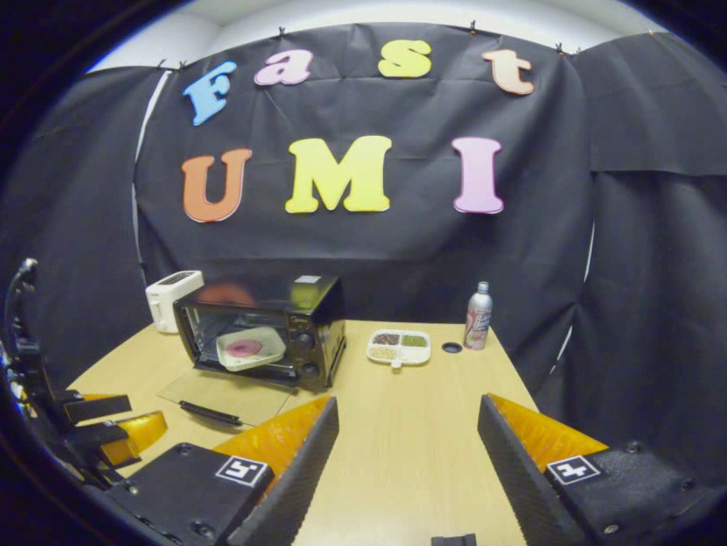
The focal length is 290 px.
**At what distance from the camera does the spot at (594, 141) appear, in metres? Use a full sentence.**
The spot at (594, 141) lies at roughly 0.605 m from the camera.

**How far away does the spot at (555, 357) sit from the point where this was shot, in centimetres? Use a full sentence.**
Looking through the camera, the spot at (555, 357) is about 85.0 cm away.

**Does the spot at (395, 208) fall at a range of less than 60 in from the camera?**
Yes

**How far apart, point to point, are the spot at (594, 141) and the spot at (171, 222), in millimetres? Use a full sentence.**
A straight line from the spot at (594, 141) to the spot at (171, 222) would be 1491 mm long.

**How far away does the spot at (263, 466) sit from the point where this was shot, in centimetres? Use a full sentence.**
Seen from the camera, the spot at (263, 466) lies at a depth of 6.8 cm.

